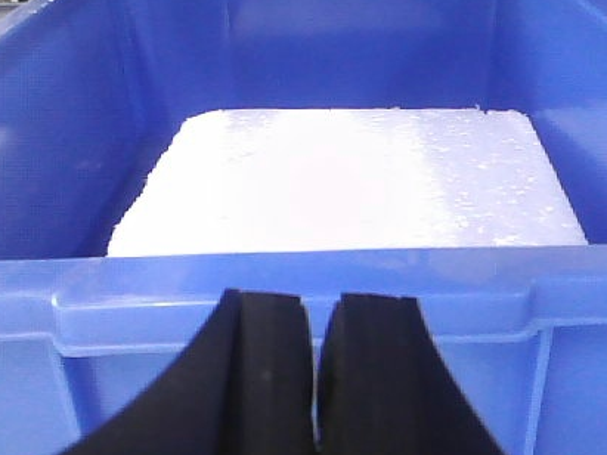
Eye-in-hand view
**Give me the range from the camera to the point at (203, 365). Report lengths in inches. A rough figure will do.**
That's 4 inches.

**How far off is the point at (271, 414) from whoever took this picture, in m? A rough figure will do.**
About 0.09 meters.

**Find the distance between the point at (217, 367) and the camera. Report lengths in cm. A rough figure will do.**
It's 9 centimeters away.

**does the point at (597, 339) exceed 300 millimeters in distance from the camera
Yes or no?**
no

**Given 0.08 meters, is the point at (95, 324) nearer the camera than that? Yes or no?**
no

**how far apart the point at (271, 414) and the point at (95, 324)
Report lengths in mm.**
About 102 millimeters, straight-line.

